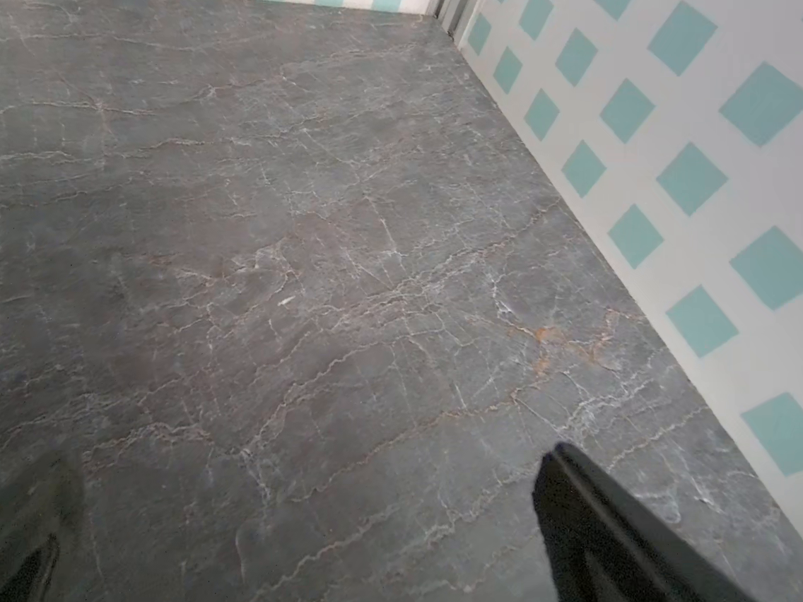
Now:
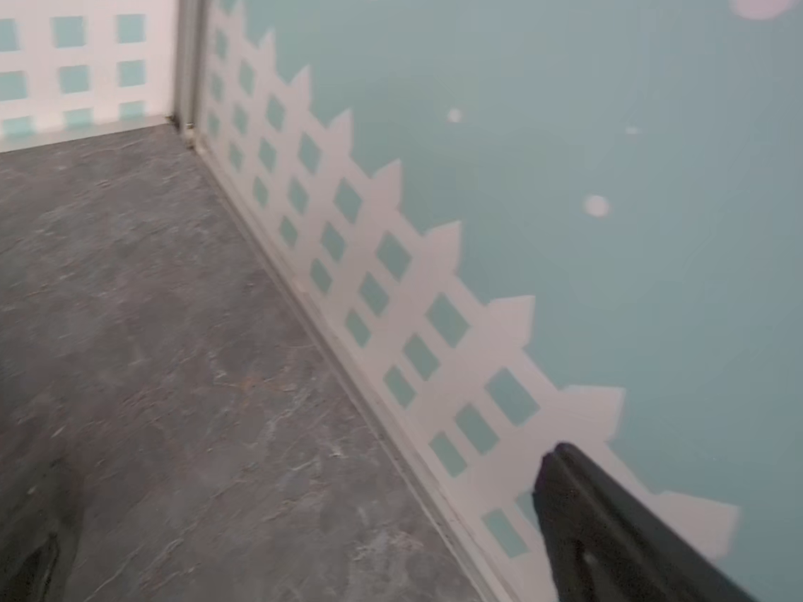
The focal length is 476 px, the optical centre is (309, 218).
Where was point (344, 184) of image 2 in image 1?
[771, 70]
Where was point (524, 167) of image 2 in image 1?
out of view
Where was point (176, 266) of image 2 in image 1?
[439, 161]
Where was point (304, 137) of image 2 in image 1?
[685, 7]
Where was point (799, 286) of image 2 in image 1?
out of view
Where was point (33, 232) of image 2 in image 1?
[277, 78]
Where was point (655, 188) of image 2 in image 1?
out of view
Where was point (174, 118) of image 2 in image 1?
[435, 18]
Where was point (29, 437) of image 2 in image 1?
[251, 293]
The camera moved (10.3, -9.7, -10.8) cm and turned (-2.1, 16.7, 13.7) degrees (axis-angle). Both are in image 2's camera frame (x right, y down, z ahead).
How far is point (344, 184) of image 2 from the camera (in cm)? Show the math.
In image 1: (771, 70)
Lens distortion: small, but non-square pixels can throw off triangulation
Depth ≈ 39.9 cm
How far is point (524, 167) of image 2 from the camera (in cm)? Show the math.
In image 1: out of view, so can't triangulate
Depth ≈ 26.9 cm
